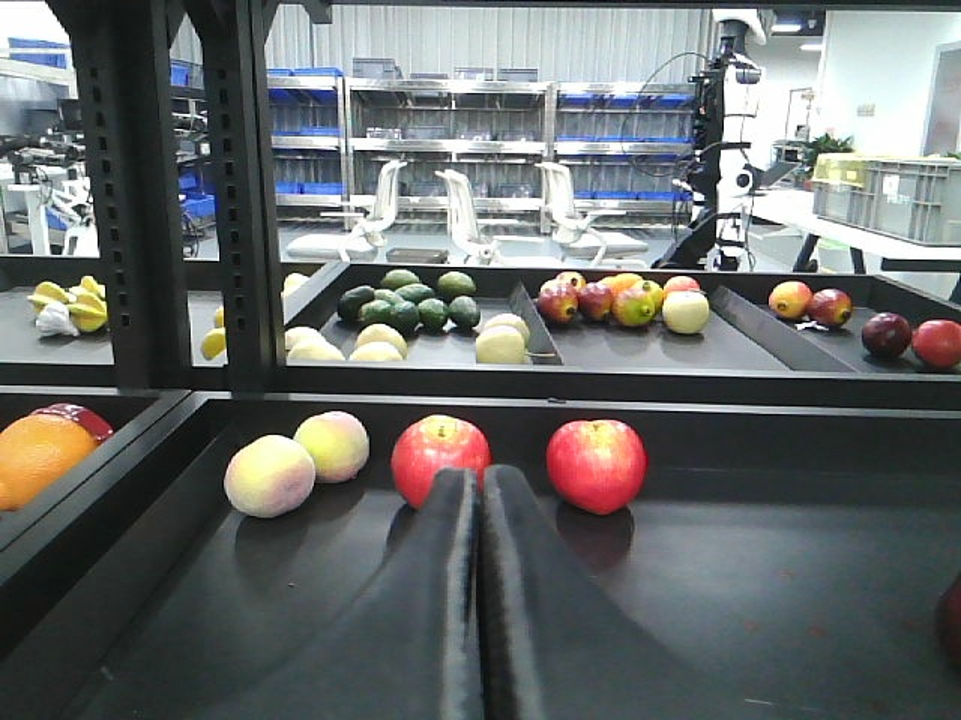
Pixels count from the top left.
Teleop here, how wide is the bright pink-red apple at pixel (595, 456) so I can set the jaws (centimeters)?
9.5 cm
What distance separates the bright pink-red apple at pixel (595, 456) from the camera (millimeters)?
701 mm
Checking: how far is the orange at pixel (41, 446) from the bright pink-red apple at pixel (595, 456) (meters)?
0.508 m
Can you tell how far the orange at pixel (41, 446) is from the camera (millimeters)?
685 mm
